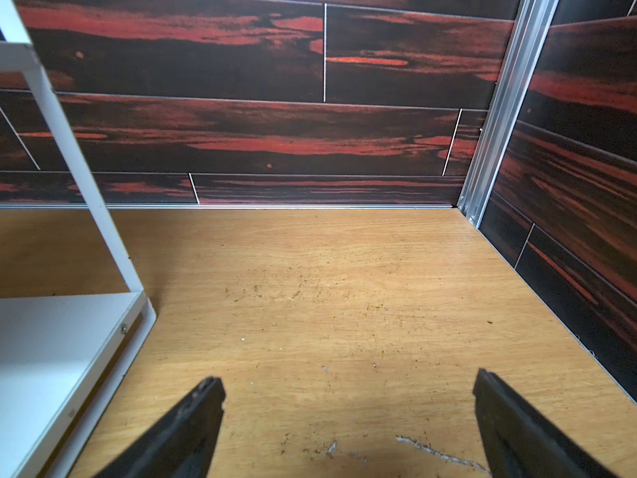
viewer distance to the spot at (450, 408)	200 mm
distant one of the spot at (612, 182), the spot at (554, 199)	the spot at (554, 199)
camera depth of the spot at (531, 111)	351 mm
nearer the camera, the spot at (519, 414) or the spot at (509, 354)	the spot at (519, 414)
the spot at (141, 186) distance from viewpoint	485 mm
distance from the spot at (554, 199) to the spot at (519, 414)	375 mm
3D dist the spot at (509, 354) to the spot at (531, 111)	319 mm
